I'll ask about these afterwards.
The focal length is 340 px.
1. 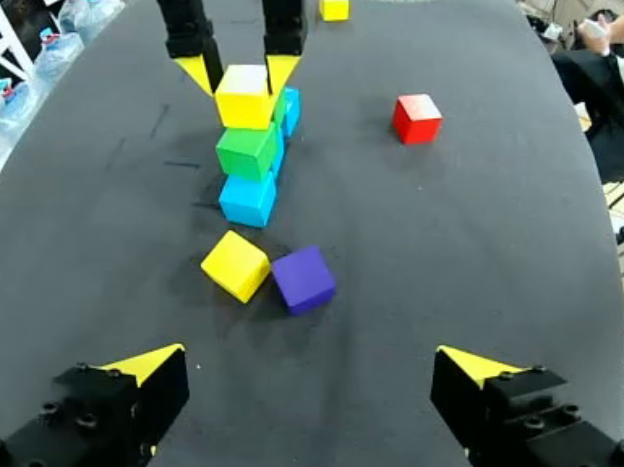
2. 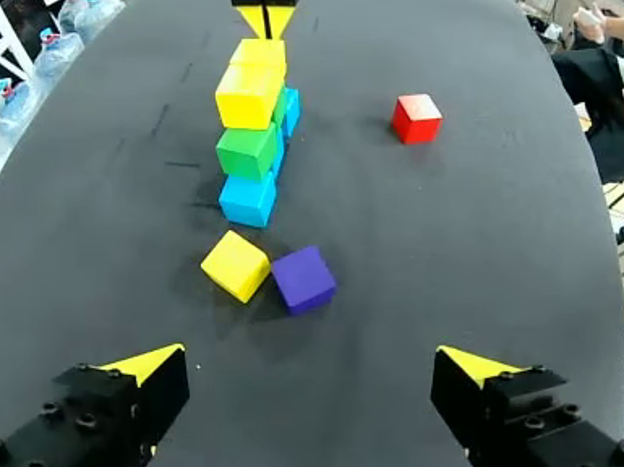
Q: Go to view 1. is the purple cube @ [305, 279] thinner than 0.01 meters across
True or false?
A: False
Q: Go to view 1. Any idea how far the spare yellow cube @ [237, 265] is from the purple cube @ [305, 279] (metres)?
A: 0.042
